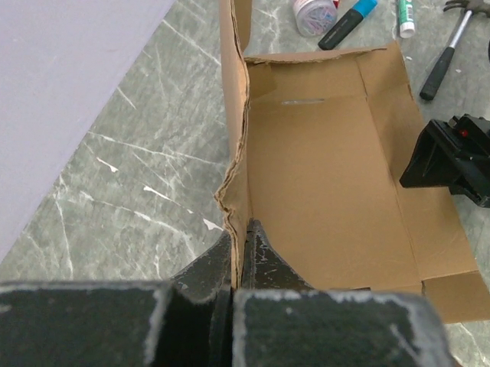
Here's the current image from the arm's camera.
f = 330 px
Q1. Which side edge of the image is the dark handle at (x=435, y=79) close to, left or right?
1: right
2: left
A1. 1

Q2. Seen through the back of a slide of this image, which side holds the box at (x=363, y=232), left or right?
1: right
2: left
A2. 2

